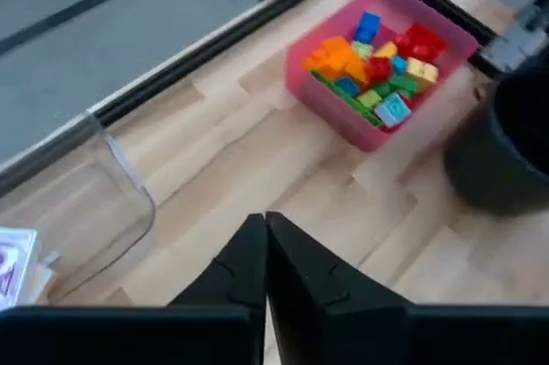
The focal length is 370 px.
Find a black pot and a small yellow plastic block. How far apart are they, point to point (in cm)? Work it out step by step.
Black pot: pixel (542, 123), depth ≈ 50.1 cm
Small yellow plastic block: pixel (386, 52), depth ≈ 56.0 cm
Difference in the image plane ≈ 22.1 cm
Depth difference = 56.0 - 50.1 = 5.9 cm
Total distance = √(difference in the image plane² + depth difference²) = √(22.1² + 5.9²) = 22.9 cm
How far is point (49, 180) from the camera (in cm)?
47.0
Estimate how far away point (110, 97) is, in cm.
52.3
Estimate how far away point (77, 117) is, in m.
0.51
